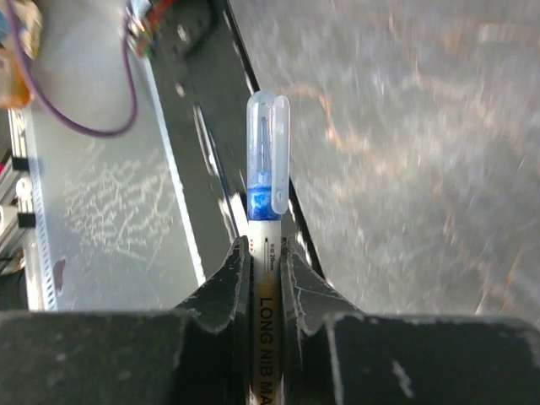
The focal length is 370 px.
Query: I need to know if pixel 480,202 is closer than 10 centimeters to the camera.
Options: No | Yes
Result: No
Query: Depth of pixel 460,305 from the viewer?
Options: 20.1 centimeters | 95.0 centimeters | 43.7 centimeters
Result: 20.1 centimeters
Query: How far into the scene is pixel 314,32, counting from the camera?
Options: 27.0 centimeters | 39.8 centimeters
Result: 27.0 centimeters
